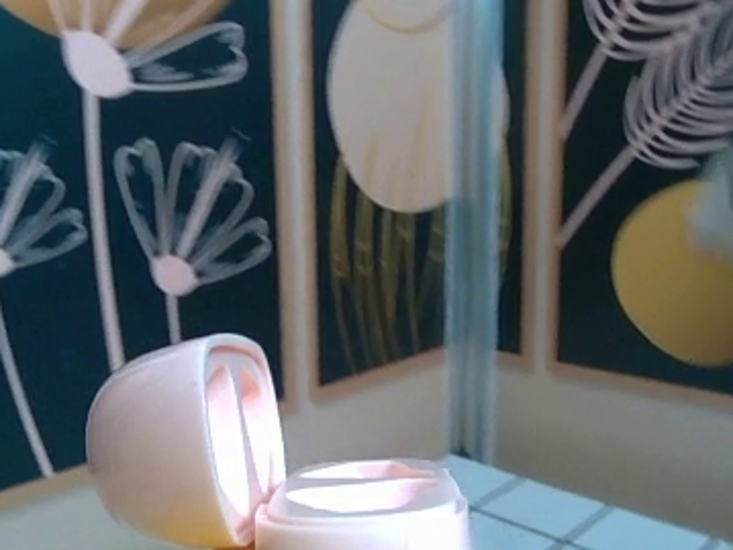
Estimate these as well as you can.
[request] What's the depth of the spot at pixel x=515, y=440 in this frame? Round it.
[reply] about 37 in
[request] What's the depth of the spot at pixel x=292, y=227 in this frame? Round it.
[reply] about 29 in
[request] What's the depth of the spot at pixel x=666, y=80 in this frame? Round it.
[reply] about 30 in
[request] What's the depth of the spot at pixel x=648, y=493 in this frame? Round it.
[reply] about 33 in
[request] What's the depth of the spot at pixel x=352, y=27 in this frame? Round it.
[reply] about 31 in
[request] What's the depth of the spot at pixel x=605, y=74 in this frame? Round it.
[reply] about 32 in
